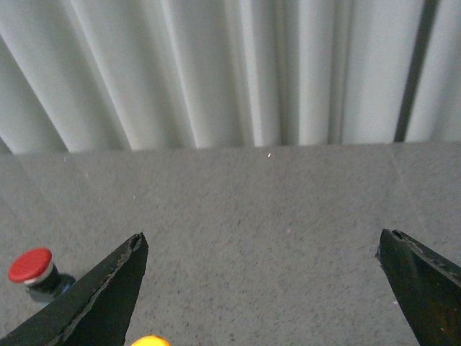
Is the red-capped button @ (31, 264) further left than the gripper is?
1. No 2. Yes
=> 2.
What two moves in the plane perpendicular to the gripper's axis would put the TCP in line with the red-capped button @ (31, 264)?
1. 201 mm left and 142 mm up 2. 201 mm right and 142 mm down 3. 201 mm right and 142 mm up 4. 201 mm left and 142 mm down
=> 4.
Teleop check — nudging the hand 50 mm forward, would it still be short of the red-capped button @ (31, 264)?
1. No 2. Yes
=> 2.
